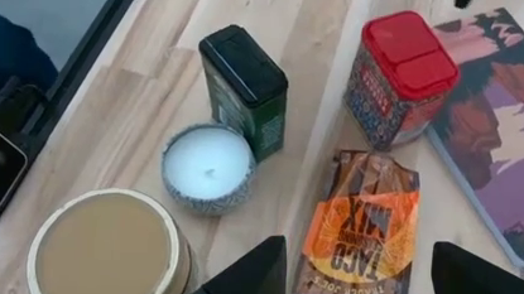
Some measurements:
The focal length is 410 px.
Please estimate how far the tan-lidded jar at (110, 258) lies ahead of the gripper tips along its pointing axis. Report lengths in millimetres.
49mm.
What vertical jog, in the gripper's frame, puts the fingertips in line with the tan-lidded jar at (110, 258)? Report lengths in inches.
Down by 1.2in.
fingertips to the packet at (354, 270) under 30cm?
Yes.
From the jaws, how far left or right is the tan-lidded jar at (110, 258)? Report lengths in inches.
Left by 3.9in.
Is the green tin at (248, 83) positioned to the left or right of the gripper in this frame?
Left.
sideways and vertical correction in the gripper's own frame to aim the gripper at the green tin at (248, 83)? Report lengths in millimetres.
Left by 56mm; up by 28mm.
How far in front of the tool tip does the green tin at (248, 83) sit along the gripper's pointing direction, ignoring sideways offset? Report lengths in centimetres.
15.0cm.
